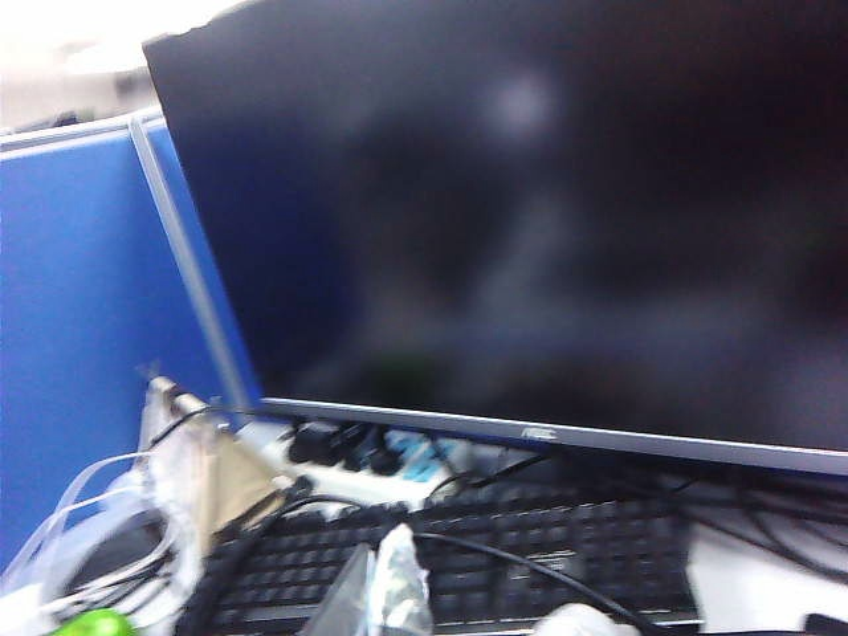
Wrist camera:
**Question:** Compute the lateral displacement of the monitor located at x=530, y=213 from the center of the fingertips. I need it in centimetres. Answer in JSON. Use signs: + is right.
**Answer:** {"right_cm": 6.9}

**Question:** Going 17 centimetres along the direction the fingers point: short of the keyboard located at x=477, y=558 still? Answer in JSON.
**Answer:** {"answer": true}

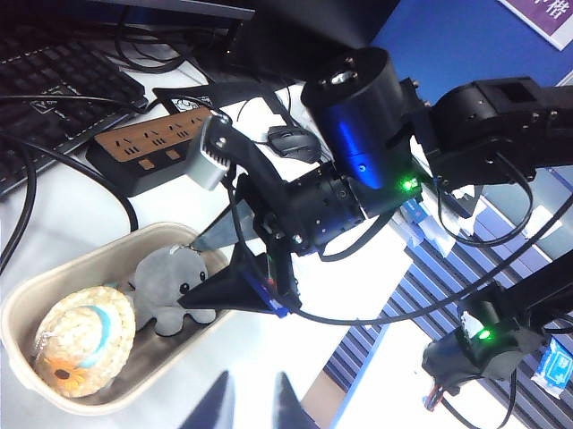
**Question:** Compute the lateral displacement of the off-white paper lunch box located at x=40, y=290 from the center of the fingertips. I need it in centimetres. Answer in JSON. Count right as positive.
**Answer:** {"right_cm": -17.3}

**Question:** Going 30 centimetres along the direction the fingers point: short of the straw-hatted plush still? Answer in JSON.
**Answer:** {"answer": false}

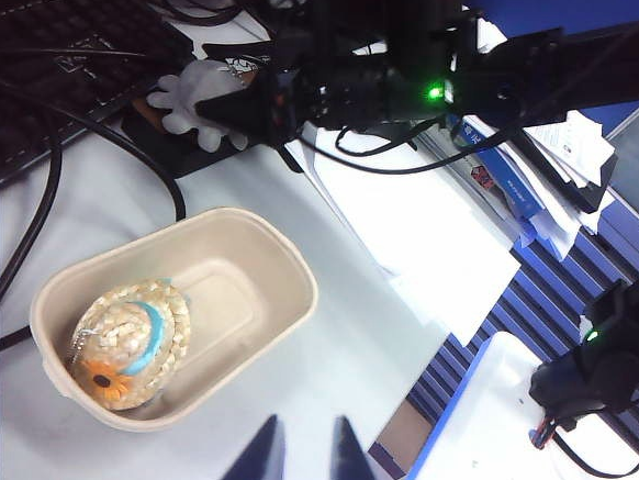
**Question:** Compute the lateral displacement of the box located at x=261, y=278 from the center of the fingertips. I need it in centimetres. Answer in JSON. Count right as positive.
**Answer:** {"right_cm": -7.2}

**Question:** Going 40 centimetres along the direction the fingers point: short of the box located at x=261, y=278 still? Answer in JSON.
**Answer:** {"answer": false}

